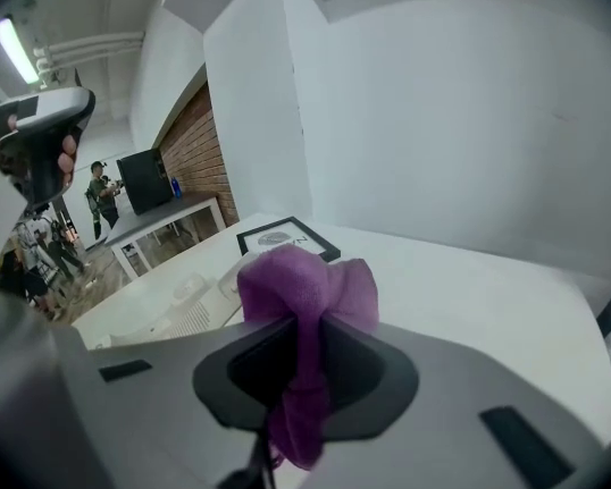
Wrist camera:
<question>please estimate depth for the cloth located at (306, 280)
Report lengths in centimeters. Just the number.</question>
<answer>10.6</answer>
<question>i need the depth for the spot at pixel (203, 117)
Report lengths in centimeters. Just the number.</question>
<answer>82.7</answer>
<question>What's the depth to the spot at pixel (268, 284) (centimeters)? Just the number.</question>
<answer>11.2</answer>
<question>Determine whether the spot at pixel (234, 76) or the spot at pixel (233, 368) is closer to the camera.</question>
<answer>spot at pixel (233, 368)</answer>
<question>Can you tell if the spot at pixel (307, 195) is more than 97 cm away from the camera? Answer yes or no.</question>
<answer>no</answer>
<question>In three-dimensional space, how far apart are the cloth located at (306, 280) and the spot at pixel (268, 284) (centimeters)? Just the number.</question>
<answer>2.5</answer>
